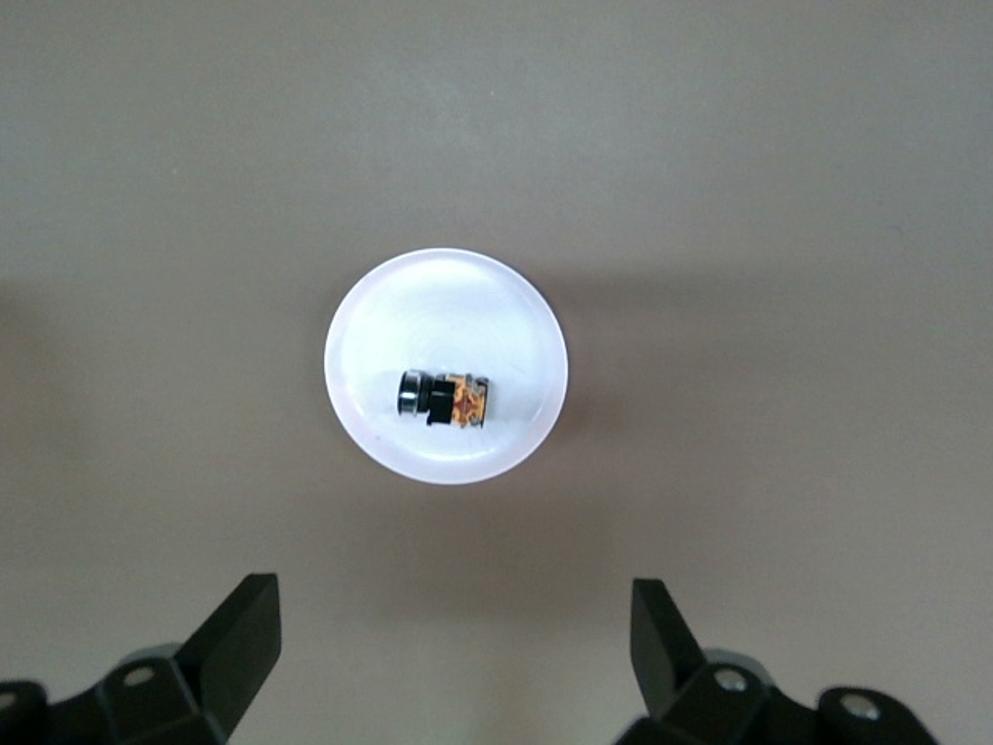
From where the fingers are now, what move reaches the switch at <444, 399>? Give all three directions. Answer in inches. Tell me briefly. 1.1 inches left, 0.3 inches up and 11.4 inches forward, gripper frame.
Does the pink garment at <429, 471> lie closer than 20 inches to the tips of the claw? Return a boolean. I'd need a view that shows the pink garment, and this one doesn't.
